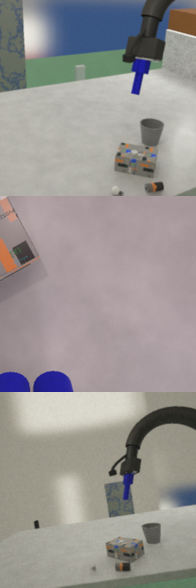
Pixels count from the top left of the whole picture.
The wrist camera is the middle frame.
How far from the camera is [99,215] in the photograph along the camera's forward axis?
330 mm

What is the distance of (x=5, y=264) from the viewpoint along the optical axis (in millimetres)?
262

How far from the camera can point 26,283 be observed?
1.056 ft

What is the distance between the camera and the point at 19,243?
26.4cm
